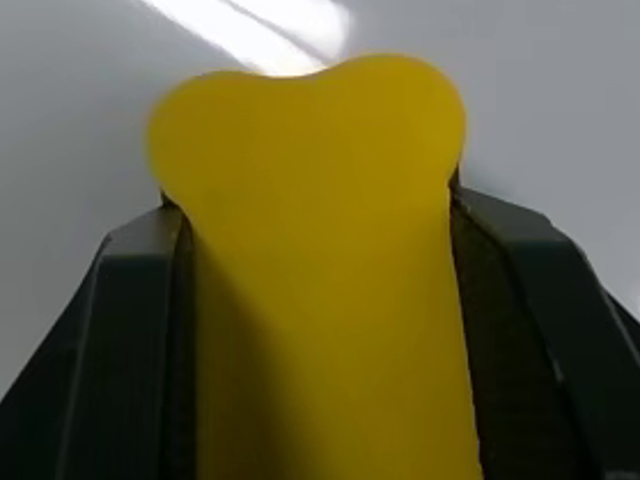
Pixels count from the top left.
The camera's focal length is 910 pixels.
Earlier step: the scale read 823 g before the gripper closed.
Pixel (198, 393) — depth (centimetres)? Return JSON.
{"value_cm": 8.8}

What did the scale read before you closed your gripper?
823 g

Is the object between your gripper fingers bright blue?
No, it's yellow.

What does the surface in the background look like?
It is a smooth, pale grey surface with a bright reflection of light on it.

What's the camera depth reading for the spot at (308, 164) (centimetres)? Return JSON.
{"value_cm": 9.7}

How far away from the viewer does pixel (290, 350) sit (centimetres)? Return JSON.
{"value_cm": 9.1}

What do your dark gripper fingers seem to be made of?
They seem to be made of dark plastic or a similar hard material.

